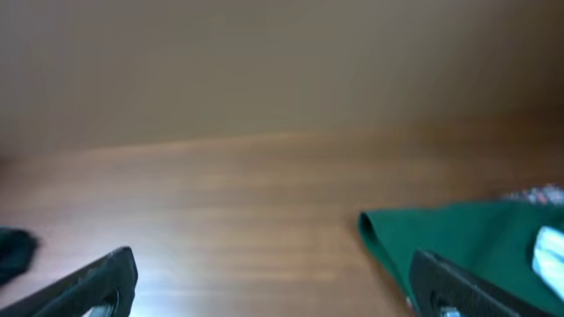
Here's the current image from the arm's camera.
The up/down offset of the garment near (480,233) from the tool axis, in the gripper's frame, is 174 mm down.
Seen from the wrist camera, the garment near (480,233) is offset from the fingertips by 263 mm to the right.
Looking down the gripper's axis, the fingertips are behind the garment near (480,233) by 227 mm.
